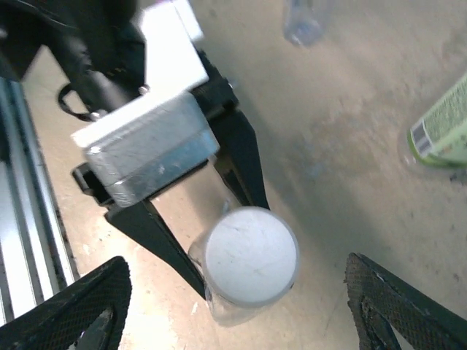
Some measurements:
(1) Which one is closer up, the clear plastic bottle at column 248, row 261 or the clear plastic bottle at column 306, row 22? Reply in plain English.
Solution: The clear plastic bottle at column 248, row 261 sits closer.
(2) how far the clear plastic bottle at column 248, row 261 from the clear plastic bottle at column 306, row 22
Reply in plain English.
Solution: I get 35.4 cm.
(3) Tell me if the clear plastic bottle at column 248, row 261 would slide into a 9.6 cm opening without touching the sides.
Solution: Yes
